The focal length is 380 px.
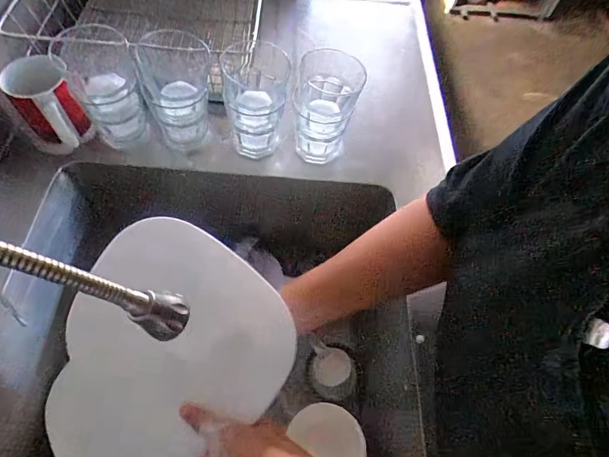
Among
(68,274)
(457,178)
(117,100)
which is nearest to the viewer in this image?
(68,274)

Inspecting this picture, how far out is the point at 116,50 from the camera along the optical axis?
1.675 feet

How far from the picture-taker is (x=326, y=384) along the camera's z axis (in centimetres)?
65.2

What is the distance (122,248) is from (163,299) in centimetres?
12.4

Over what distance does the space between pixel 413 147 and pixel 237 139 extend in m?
0.67

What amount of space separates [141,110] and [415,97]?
703 mm

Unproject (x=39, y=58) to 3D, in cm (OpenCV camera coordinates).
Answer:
(-35.0, -22.5, 49.8)

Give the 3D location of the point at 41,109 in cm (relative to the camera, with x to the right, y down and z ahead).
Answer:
(-35.3, -16.0, 50.7)

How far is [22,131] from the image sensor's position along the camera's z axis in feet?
1.99

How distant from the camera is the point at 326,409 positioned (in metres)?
0.58

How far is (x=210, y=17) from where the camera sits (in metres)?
0.70

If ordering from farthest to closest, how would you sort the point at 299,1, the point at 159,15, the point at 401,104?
1. the point at 401,104
2. the point at 299,1
3. the point at 159,15

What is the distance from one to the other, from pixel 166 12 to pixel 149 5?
28mm

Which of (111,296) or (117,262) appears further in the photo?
(117,262)

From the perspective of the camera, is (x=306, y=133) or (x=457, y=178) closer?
(x=457, y=178)

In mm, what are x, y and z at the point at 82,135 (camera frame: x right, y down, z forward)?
(-335, -140, 569)

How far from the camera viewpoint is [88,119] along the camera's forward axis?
551 mm

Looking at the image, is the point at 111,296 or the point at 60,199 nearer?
the point at 111,296

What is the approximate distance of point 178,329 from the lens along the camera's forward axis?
0.34 metres

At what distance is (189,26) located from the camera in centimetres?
71.2

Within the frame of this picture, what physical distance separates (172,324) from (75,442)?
34.1 centimetres

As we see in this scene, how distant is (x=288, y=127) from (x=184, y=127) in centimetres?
15.7

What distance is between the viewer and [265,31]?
2.777 feet
